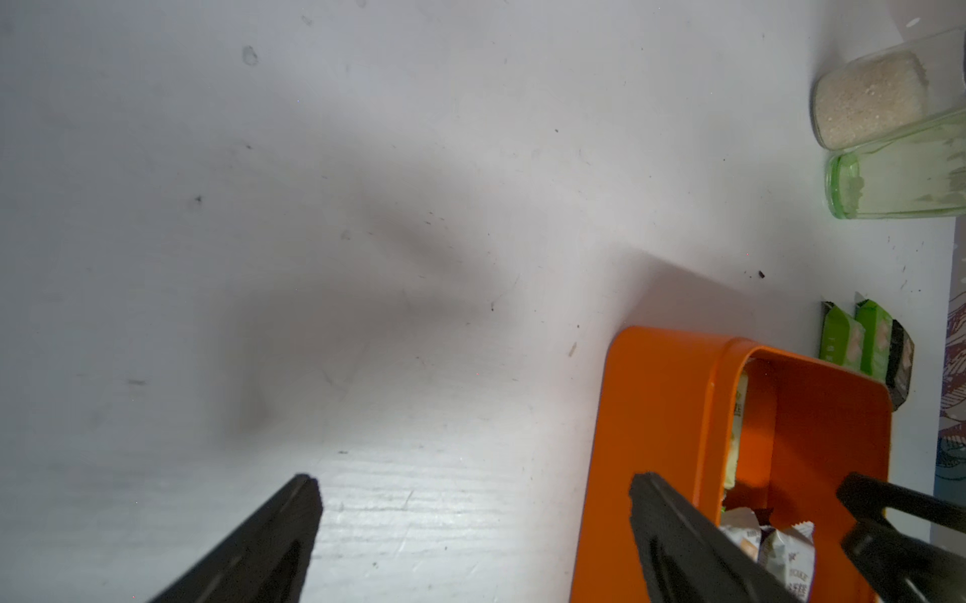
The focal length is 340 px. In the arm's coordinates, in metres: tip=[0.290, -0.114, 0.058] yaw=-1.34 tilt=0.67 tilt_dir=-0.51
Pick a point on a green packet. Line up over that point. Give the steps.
Green packet: pixel (843, 331)
Spot straight below the gripper: (423, 430)
Error right in the picture: about 0.367 m
Error up in the picture: about 0.023 m
Picture right, in the arm's axes = (cos(yaw), sin(yaw)) = (cos(-1.34), sin(-1.34)) = (0.229, -0.973)
Picture up, in the arm's axes = (-sin(yaw), cos(yaw)) = (0.973, 0.229)
Move = error right * picture right + error up * picture up = 0.367 * (0.229, -0.973) + 0.023 * (0.973, 0.229) = (0.106, -0.352) m
Goal = tip + move = (0.290, -0.114) + (0.106, -0.352) = (0.396, -0.466) m
Distance to move = sqrt(0.106^2 + (-0.352)^2) = 0.368 m
Already lined up (within 0.02 m)? 0.368 >= 0.02, so no
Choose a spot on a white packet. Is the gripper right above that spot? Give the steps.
White packet: pixel (786, 560)
Spot straight below the gripper: (423, 430)
Error right in the picture: about 0.214 m
Error up in the picture: about -0.098 m
Picture right, in the arm's axes = (cos(yaw), sin(yaw)) = (cos(-1.34), sin(-1.34)) = (0.229, -0.973)
Picture up, in the arm's axes = (-sin(yaw), cos(yaw)) = (0.973, 0.229)
Move = error right * picture right + error up * picture up = 0.214 * (0.229, -0.973) + (-0.098) * (0.973, 0.229) = (-0.046, -0.231) m
Goal = tip + move = (0.290, -0.114) + (-0.046, -0.231) = (0.244, -0.345) m
Distance to move = sqrt((-0.046)^2 + (-0.231)^2) = 0.236 m
Lined up (within 0.02 m)? 0.236 >= 0.02, so no
